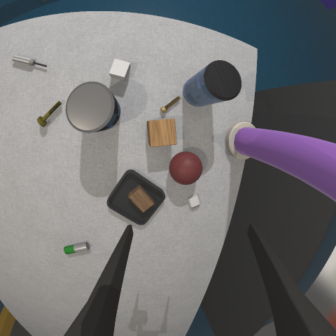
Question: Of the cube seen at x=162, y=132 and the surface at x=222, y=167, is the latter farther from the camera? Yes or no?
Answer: yes

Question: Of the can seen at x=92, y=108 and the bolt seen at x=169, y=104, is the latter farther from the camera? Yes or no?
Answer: yes

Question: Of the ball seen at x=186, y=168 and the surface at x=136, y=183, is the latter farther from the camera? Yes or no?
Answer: yes

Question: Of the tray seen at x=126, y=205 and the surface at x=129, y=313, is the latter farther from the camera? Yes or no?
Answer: yes

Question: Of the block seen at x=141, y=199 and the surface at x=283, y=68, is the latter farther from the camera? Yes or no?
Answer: yes

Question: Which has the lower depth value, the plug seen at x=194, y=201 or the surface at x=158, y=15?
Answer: the plug seen at x=194, y=201

